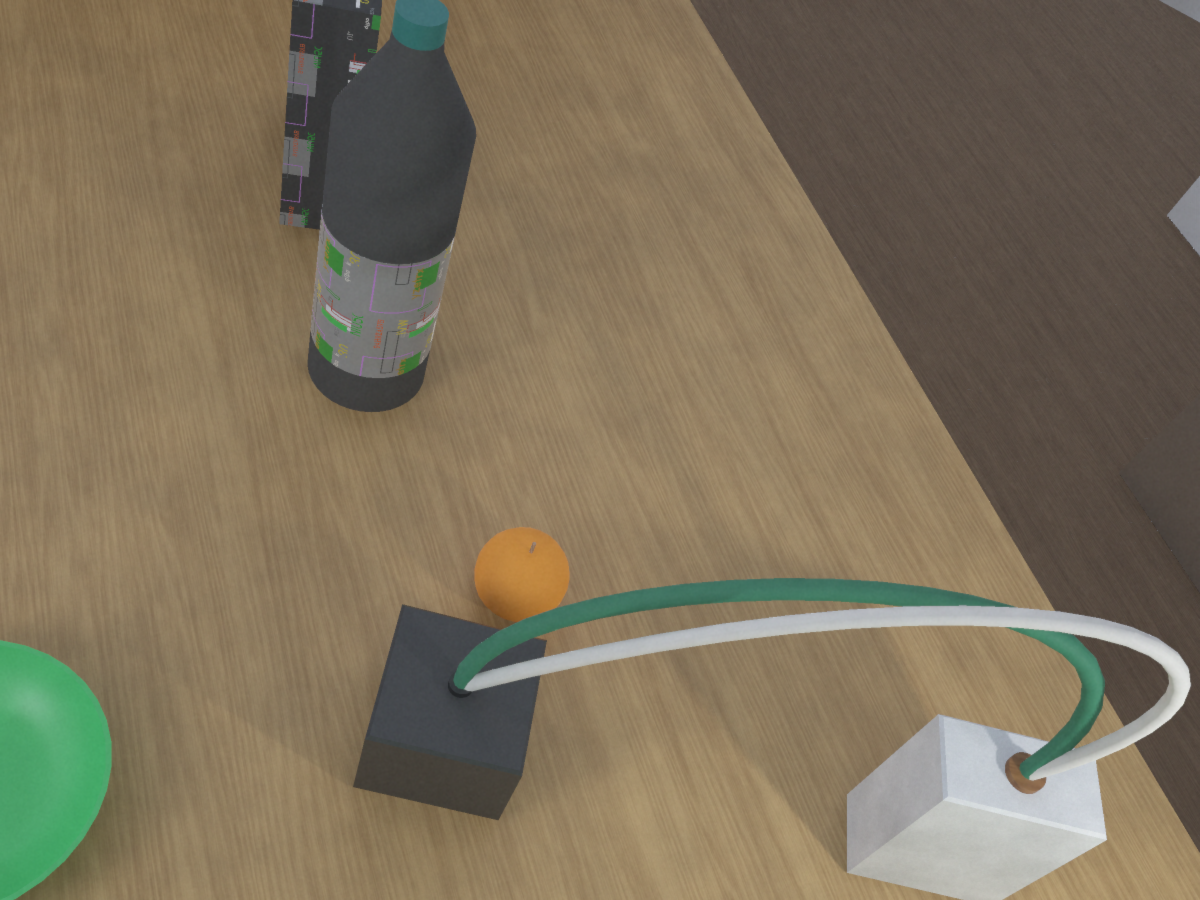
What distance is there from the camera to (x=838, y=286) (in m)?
1.098

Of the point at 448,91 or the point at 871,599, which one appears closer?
the point at 871,599

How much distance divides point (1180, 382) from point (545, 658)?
2.274 m

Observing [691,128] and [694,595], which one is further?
[691,128]

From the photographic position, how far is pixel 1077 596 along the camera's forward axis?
2.088 metres

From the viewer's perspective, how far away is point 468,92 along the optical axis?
1128 mm

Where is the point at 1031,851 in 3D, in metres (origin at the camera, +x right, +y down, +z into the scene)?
(0.252, 0.235, 0.693)

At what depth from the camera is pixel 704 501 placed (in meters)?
0.907

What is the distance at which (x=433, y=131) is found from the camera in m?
0.693

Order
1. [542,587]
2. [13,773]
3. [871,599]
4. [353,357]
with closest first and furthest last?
[871,599] < [13,773] < [542,587] < [353,357]

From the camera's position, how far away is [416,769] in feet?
2.214

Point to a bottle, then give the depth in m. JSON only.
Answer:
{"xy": [389, 215], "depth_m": 0.724}

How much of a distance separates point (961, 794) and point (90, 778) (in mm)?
482

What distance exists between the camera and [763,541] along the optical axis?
0.898 m

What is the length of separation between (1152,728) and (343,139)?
545 mm

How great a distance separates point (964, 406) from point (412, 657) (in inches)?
71.86

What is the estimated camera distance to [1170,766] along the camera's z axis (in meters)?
1.922

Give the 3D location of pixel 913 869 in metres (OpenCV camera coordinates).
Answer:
(0.195, 0.261, 0.737)
